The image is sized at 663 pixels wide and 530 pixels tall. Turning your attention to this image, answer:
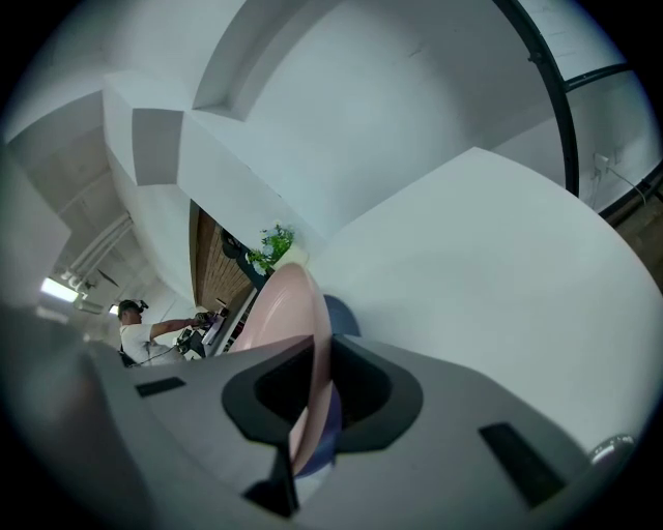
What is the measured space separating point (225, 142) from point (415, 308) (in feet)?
2.170

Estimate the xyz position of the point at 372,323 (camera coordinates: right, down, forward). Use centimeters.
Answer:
(5.1, 7.8, 18.4)

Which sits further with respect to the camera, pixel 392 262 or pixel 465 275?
pixel 392 262

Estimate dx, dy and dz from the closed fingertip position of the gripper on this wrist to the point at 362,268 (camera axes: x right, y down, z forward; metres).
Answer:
(0.063, -0.039, 0.174)

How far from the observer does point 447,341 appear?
0.110 metres

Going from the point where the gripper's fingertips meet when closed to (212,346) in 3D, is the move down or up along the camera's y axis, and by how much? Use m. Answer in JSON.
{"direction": "down", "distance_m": 0.679}

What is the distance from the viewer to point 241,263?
1003 mm

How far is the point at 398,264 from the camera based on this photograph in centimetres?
22.0

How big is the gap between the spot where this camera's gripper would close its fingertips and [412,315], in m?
0.105

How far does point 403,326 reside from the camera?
15.1 centimetres

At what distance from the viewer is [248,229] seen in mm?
653

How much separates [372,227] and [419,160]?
0.216 m

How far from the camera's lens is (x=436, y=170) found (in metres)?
0.307

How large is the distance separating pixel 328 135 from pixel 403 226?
0.973 feet

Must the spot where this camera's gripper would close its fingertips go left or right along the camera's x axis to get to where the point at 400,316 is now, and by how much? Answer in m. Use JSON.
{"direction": "right", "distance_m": 0.085}

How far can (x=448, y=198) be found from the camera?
22.1 cm

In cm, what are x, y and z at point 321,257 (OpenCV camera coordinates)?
(-2.8, -1.1, 46.8)

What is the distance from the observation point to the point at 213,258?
4.604 feet

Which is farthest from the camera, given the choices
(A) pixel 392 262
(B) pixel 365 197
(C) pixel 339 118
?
(B) pixel 365 197

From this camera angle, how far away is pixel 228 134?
36.6 cm

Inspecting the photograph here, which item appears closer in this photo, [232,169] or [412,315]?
[412,315]

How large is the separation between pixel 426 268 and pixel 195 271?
2580 mm

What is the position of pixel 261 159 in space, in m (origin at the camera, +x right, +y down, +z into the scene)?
(-0.212, -0.308, 0.409)

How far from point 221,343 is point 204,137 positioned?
4.310 feet

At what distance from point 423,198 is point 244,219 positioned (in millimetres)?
648

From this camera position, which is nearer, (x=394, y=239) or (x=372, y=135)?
(x=394, y=239)

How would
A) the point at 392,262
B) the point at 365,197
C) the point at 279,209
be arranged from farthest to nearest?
the point at 279,209 → the point at 365,197 → the point at 392,262
